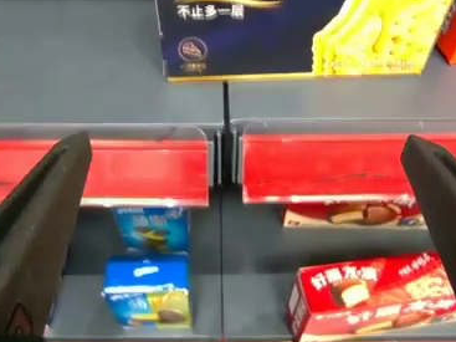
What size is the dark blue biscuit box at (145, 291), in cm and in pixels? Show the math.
Actual span ≈ 9.7 cm
Edges: (103, 293), (188, 290)
Span in pixels = √((188 − 103)² + (293 − 290)²) = 85 px
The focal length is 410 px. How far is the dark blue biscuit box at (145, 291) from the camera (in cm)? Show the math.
Depth = focal length × actual span / span in pixels = 410 × 9.7 / 85 = 46.8 cm
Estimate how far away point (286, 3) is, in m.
0.220
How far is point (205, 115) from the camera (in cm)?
23.9
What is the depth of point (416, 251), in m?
0.610
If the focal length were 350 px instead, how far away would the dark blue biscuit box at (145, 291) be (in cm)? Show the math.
Depth = focal length × actual span / span in pixels = 350 × 9.7 / 85 = 39.9 cm
